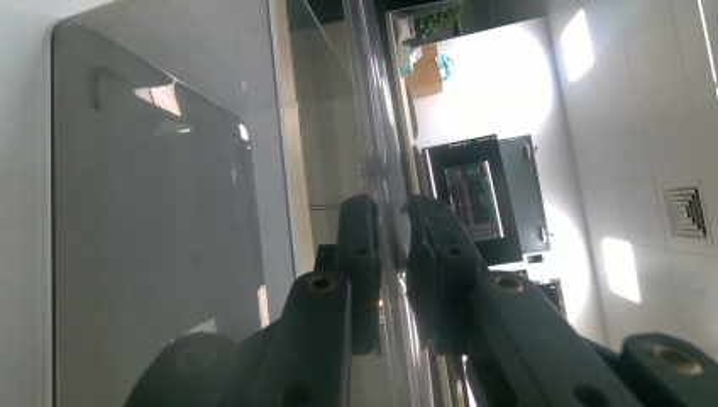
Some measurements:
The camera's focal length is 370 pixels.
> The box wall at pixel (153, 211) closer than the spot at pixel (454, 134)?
yes
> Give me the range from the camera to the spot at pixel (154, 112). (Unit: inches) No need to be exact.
I'd estimate 8in.
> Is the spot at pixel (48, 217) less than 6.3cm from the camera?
no
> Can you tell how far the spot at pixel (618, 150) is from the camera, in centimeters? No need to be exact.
Maybe 312cm.
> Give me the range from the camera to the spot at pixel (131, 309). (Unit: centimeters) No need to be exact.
About 17cm from the camera.
